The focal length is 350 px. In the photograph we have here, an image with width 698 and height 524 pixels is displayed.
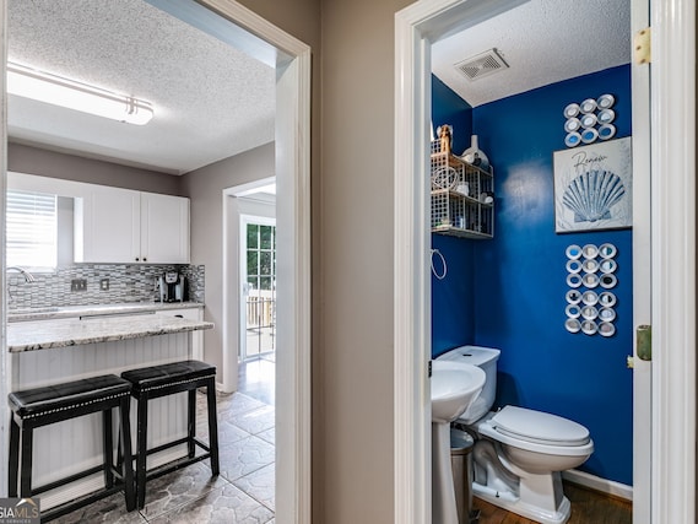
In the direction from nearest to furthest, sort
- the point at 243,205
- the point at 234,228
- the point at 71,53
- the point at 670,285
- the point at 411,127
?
the point at 670,285 → the point at 411,127 → the point at 71,53 → the point at 234,228 → the point at 243,205

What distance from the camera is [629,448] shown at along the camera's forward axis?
6.43ft

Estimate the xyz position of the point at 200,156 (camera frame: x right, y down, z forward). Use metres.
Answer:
(-1.54, -1.10, 3.69)

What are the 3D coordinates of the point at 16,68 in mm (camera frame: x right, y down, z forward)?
(-1821, -1063, 1959)

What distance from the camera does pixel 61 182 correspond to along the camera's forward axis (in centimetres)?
333

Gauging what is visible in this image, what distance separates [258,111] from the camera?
2.62m

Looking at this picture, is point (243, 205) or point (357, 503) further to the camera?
point (243, 205)

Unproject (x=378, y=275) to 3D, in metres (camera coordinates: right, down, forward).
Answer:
(0.10, 0.05, 1.19)

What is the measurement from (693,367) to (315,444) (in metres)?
1.16

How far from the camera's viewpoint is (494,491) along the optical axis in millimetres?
1953

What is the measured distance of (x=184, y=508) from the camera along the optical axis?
189 cm

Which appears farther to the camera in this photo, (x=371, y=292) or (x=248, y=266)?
(x=248, y=266)

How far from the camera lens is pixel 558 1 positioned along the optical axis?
1551mm

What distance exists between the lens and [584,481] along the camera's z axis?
2071 millimetres

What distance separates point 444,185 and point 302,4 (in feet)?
3.83

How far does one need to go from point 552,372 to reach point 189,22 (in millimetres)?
2567

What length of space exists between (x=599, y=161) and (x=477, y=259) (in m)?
0.94

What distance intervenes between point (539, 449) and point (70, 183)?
427cm

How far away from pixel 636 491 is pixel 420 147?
1044 mm

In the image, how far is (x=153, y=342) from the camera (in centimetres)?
223

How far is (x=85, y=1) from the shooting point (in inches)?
60.4

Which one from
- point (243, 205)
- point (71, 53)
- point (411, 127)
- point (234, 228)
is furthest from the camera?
point (243, 205)

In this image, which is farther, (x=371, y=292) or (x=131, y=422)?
(x=131, y=422)
